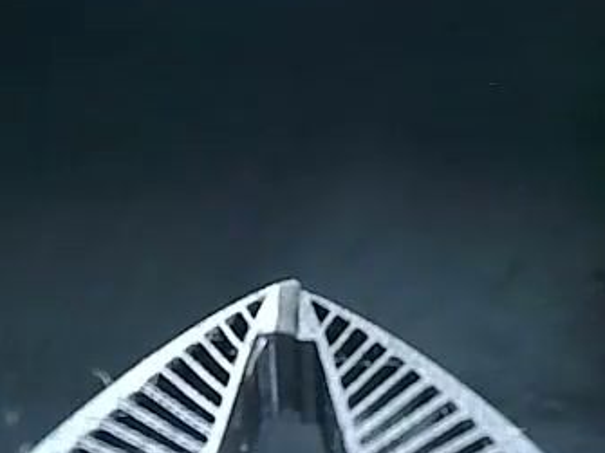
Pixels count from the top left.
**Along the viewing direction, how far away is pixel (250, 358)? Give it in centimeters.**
11.2 cm

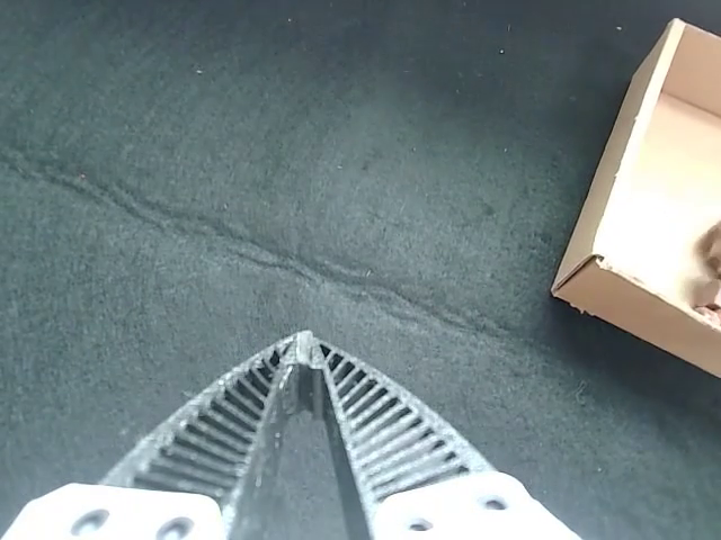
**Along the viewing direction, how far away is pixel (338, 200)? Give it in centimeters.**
24.6 cm

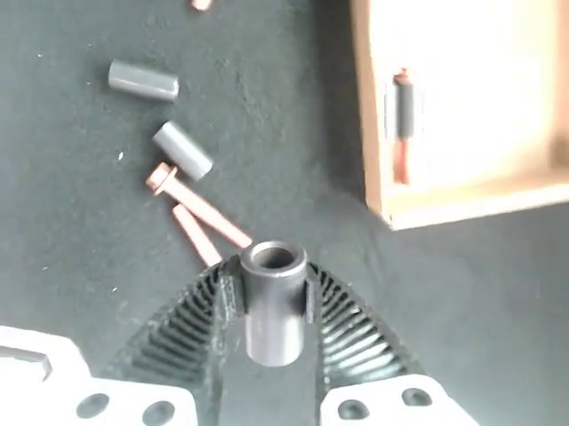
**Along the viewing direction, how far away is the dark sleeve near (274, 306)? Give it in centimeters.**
11.9 cm

